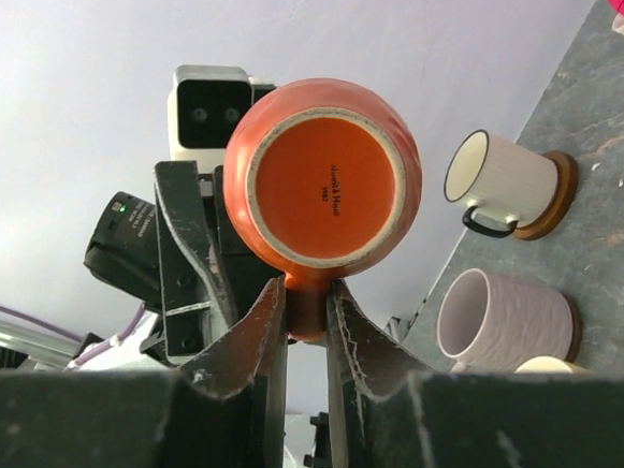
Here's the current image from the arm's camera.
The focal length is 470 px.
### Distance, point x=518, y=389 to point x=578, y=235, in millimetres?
503 mm

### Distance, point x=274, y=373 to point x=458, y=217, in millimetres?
739 mm

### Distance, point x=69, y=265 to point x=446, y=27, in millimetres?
728 mm

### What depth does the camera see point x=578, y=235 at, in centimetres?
46.6 cm

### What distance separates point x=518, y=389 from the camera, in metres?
0.033 m

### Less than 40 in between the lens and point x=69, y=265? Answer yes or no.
Yes

